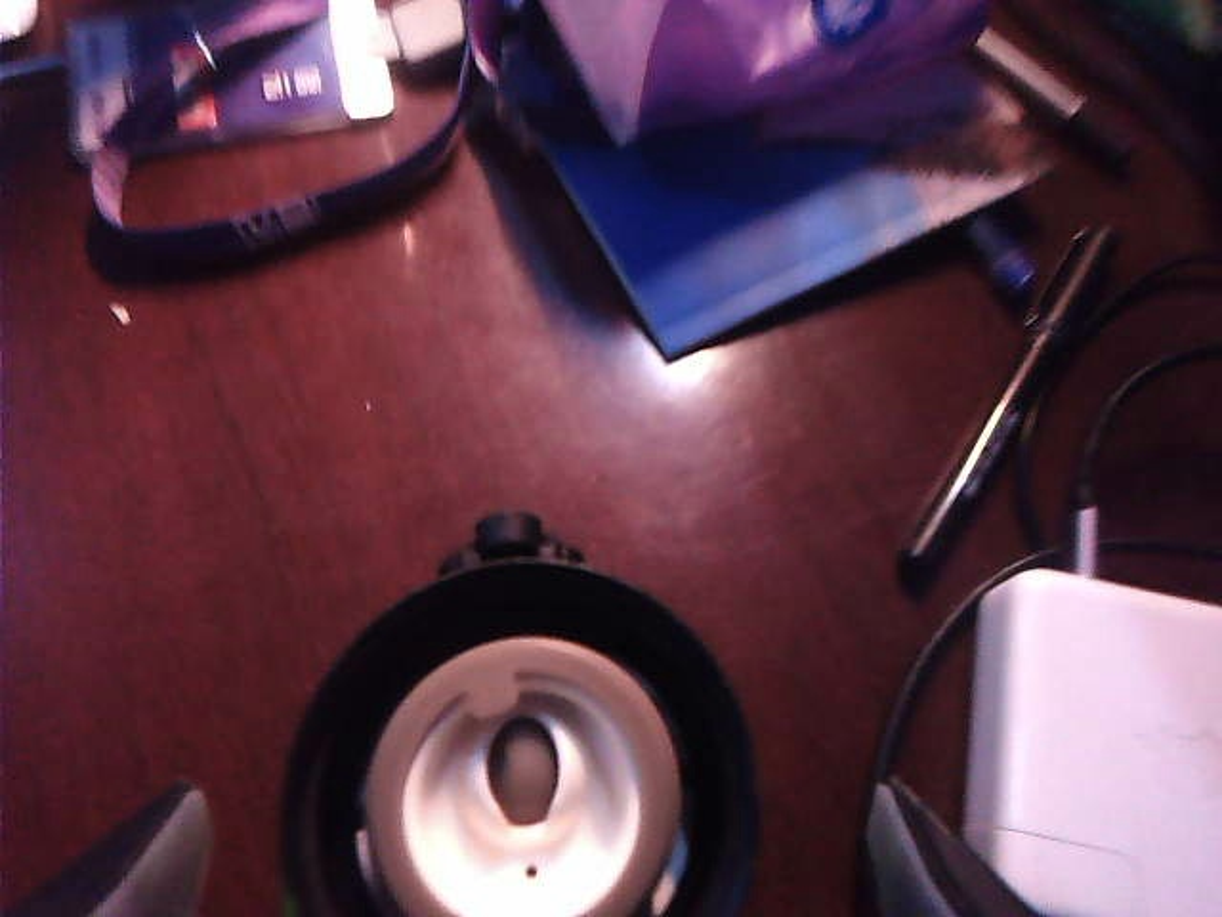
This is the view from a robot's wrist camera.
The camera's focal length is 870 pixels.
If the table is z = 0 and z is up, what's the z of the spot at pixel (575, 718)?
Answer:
It's 10.9 cm up.
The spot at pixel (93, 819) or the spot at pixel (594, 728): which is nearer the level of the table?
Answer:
The spot at pixel (93, 819) is lower.
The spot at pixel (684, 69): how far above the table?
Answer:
Its height is 5.1 cm.
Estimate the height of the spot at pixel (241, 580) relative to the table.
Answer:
It's 0.0 cm up.
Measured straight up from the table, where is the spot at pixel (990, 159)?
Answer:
Its height is 1.6 cm.
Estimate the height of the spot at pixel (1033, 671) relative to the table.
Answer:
It's 2.9 cm up.
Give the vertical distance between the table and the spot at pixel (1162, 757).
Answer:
It's 3.0 cm up.
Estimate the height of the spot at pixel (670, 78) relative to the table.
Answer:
It's 4.9 cm up.
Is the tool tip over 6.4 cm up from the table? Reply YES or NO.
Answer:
YES
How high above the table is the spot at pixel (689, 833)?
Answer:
Its height is 10.6 cm.
